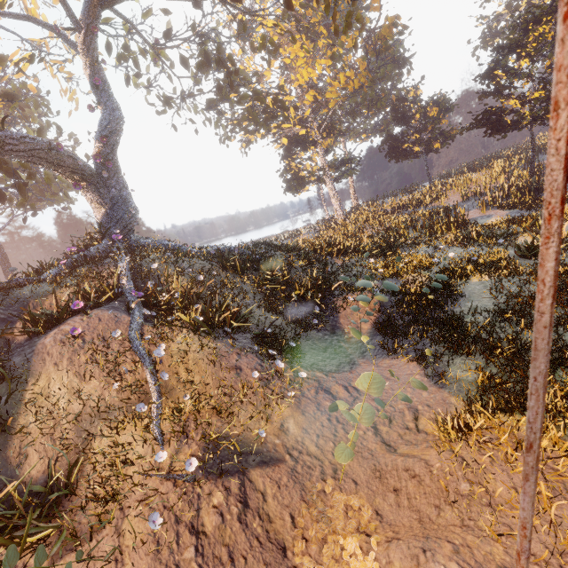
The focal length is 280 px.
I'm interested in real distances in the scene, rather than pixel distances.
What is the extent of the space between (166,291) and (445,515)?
9.57 m

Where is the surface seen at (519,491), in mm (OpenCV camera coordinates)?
(3409, 2999, 4109)

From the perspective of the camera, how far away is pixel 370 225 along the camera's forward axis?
26.9 meters

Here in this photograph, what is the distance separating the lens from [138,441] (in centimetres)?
562

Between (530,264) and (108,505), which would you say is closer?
(108,505)

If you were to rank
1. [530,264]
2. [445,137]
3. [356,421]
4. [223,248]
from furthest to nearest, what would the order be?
[445,137]
[223,248]
[530,264]
[356,421]

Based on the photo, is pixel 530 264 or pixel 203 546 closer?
pixel 203 546

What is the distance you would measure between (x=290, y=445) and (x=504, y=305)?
329 inches

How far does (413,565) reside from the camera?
3727 millimetres

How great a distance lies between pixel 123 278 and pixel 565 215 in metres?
21.4

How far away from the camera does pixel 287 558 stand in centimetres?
455

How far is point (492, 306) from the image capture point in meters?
9.50

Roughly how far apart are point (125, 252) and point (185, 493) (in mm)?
10103

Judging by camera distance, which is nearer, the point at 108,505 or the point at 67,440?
the point at 108,505

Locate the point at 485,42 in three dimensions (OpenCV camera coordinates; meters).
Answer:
(31.94, -38.43, 45.12)

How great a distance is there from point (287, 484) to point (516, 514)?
3.47m

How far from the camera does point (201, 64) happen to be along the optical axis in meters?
19.7

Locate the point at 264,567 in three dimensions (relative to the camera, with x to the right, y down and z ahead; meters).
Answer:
(-0.30, 4.45, 4.46)

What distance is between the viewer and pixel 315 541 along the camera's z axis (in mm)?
4621

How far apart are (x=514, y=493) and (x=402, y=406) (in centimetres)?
303

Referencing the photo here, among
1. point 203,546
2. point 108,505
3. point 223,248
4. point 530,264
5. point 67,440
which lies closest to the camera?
point 203,546

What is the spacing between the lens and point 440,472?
15.4 feet

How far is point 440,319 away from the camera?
9242 millimetres
